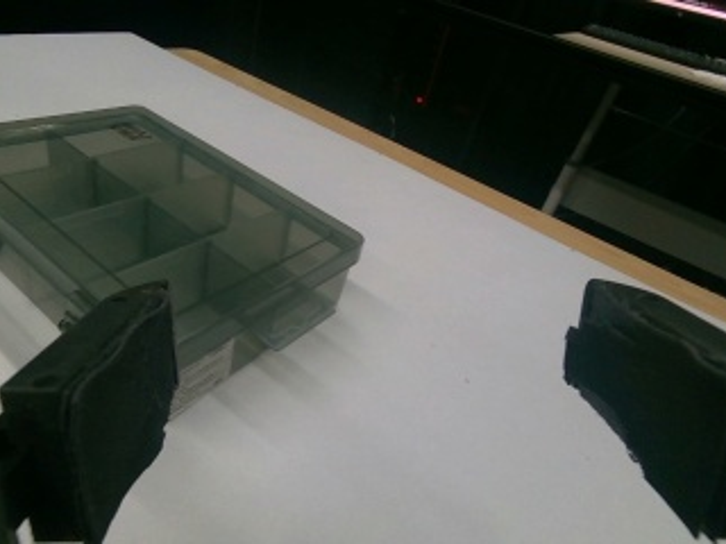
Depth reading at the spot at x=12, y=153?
273 mm.
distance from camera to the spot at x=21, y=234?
202 mm.
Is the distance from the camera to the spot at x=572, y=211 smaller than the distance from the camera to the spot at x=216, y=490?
No.
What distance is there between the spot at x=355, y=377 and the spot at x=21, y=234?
164 mm.
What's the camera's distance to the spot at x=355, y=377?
246 mm.
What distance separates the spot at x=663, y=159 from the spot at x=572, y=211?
317 mm.
